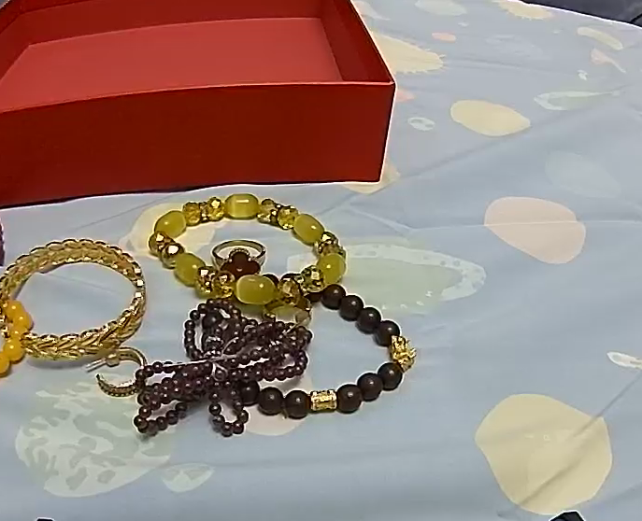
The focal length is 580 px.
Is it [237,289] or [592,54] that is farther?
[592,54]

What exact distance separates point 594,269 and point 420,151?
0.340 feet

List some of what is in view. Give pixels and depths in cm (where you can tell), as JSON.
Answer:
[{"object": "empty red box", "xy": [157, 139], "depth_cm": 23.2}, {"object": "gold chain cuff", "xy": [120, 260]}]

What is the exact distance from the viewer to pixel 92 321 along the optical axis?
0.195 m

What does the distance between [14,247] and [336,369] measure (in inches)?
5.79

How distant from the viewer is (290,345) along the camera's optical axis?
0.590 ft

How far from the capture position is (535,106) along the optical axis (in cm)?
34.3

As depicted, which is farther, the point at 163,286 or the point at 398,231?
the point at 398,231

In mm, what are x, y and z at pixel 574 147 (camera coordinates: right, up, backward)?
(143, 69, -305)

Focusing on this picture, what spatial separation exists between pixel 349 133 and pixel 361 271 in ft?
0.204

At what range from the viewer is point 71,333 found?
191 millimetres

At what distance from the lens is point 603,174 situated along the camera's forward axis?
287 millimetres

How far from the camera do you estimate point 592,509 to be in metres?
0.146

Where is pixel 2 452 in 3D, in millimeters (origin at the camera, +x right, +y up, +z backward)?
(-99, -55, -152)

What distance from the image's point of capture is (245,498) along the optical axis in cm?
14.7

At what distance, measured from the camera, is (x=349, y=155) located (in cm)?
24.9

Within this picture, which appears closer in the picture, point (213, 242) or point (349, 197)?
point (213, 242)

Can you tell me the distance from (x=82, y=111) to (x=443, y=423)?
0.181 m
